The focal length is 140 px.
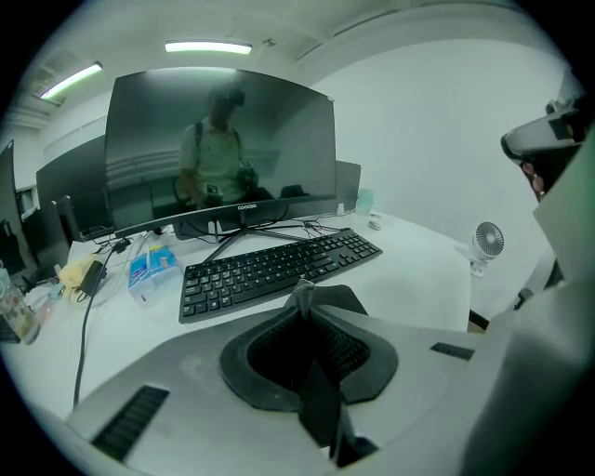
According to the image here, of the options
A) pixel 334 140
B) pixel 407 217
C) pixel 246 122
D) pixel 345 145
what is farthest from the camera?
pixel 345 145

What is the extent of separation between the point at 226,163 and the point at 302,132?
0.736 feet

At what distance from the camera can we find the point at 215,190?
0.263m

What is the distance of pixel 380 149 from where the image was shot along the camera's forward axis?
0.683 metres

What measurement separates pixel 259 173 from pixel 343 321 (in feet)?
1.085

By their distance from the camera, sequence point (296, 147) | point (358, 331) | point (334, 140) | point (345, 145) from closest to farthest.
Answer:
point (358, 331)
point (296, 147)
point (334, 140)
point (345, 145)

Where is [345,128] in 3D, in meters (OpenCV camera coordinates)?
(0.325, -0.780, 0.836)

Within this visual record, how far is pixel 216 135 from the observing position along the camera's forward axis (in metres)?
0.228

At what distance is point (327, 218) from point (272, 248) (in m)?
0.378

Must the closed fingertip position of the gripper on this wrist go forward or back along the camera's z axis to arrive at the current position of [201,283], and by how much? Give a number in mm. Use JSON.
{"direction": "forward", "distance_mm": 95}

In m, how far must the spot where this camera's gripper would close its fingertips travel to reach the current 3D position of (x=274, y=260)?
0.174

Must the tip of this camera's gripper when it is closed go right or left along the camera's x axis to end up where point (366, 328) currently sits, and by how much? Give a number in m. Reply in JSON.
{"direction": "right", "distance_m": 0.029}

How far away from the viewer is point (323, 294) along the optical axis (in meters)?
0.224

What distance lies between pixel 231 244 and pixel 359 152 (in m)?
0.933

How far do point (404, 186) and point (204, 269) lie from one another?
0.908 m

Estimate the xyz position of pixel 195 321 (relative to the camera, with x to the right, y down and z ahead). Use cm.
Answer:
(-14.9, 12.0, 15.6)

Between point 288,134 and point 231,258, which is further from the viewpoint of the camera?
point 288,134

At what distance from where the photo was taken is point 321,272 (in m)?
0.252

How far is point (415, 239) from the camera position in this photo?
17.45 inches

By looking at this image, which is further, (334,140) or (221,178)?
(334,140)

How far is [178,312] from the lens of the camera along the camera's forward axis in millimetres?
161

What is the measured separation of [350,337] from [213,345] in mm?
68

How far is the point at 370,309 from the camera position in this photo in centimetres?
19.8

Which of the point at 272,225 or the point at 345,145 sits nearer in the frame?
the point at 272,225

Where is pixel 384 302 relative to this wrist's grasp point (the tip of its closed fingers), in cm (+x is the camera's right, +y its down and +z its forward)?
(13.6, 5.9, 9.7)

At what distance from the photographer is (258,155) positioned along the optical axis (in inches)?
11.58

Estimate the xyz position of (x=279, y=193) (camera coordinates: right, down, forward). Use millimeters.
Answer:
(-53, -113, 353)
